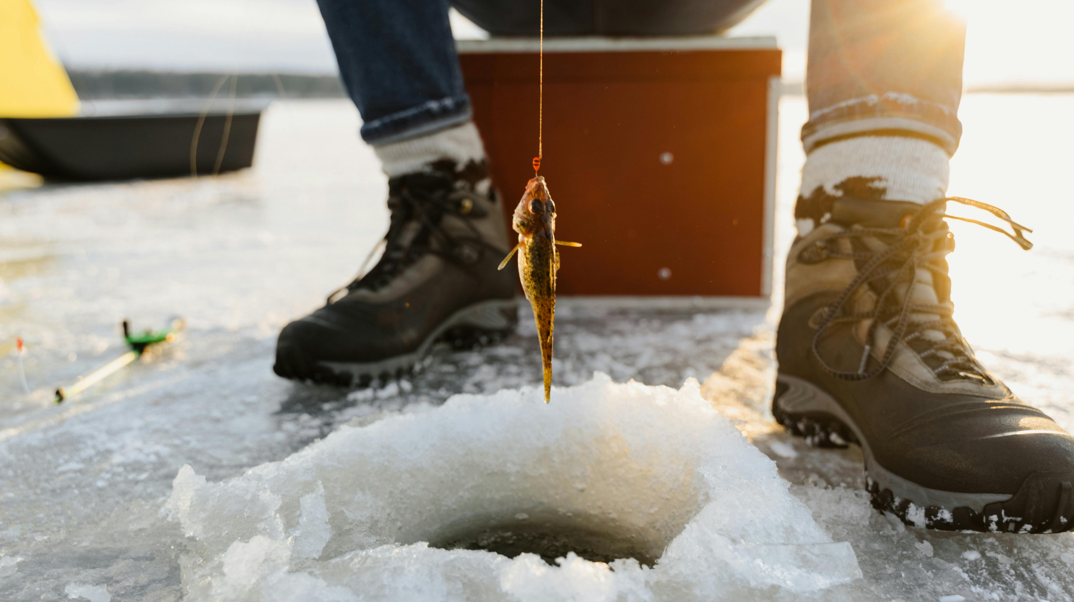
The jeans cuff at (885, 120) to the white ribbed sock at (879, 166), how far?
A. 23 mm
B. 38 mm

B

Quick check: width of the red wooden box?
A. 393 mm
B. 760 mm

A

Please check if the fishing rod on ice's width goes beyond 20 mm.
A. Yes
B. No

A

For this image, determine the depth of the jeans cuff at (885, 120).
A. 349 mm
B. 674 mm

B

Please estimate how far the fishing rod on ice at (123, 359) lies from the ice hole at (551, 537).
A. 578 mm
B. 347 mm
C. 1610 mm
D. 965 mm

A

